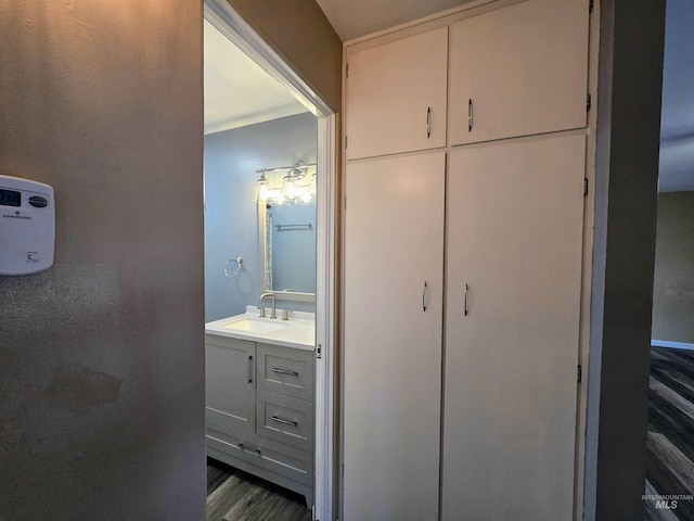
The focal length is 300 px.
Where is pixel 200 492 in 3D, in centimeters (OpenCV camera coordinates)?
(-36, 57, 74)

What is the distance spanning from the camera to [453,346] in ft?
4.25

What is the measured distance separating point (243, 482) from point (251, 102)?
2.54m

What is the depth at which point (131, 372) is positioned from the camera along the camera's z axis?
0.58 metres

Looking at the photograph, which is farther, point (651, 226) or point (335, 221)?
point (335, 221)

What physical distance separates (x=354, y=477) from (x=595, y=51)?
6.85ft

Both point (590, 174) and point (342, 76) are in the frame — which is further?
point (342, 76)

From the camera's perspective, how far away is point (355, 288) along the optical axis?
1.50m

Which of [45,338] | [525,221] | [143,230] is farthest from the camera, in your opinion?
[525,221]

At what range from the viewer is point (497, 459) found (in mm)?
1236

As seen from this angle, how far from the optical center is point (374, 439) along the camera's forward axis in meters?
1.46

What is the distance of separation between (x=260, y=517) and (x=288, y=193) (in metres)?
2.02

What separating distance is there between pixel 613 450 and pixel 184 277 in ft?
4.73

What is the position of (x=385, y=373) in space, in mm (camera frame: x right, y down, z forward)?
(185, 543, 1431)

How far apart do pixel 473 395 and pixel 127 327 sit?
1.27 m

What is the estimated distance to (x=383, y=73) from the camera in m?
1.41

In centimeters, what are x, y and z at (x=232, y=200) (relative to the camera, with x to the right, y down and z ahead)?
(-95, -50, 248)

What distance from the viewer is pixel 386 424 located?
1.43 meters

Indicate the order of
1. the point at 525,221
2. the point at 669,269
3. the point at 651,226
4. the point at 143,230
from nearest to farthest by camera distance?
1. the point at 143,230
2. the point at 651,226
3. the point at 525,221
4. the point at 669,269

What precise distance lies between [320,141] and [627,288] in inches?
53.6

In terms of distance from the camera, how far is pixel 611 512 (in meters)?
1.01

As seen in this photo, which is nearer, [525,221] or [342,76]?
[525,221]

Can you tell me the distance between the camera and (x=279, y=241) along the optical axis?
2.35m
